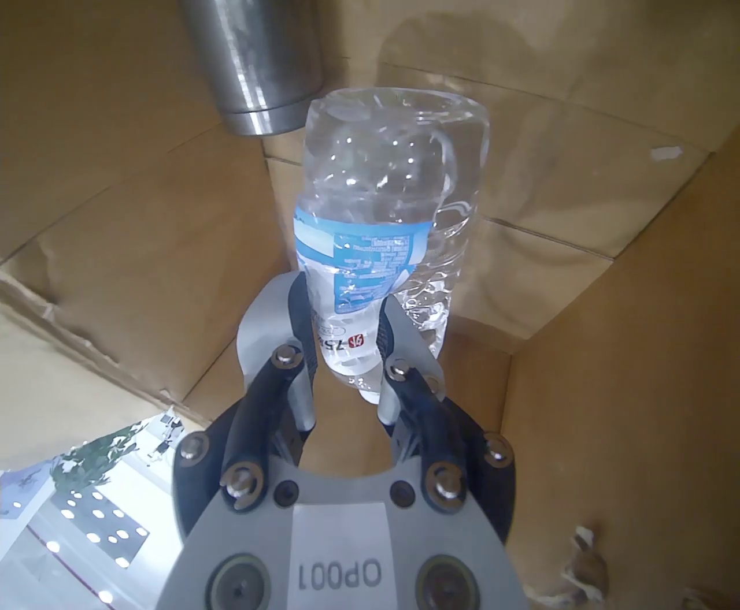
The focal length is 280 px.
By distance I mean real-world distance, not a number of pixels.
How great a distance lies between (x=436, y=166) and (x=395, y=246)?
1.13 inches

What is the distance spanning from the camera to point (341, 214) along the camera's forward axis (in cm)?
9.1

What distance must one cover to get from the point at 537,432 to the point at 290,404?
15.5cm

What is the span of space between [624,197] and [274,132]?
164 mm

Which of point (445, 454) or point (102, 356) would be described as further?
point (102, 356)

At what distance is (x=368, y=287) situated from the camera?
10.5cm

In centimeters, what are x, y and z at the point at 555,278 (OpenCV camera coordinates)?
(12.6, -1.3, 16.6)

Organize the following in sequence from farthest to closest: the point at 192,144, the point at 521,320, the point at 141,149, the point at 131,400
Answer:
1. the point at 521,320
2. the point at 131,400
3. the point at 192,144
4. the point at 141,149

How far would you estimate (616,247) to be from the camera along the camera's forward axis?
137 millimetres

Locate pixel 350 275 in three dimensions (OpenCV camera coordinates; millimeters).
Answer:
(-1, -9, 101)

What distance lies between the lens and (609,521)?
0.284 feet

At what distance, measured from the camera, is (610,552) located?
80 mm

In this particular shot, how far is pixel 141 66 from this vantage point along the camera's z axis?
0.325 feet

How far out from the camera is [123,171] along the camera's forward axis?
4.38 inches

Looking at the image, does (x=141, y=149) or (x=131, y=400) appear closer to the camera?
(x=141, y=149)

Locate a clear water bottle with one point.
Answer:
(387,191)

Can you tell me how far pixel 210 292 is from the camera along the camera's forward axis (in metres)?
0.189

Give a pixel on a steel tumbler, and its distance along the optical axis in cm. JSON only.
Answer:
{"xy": [259, 59], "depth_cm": 10.3}

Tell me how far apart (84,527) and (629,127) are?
6194 millimetres
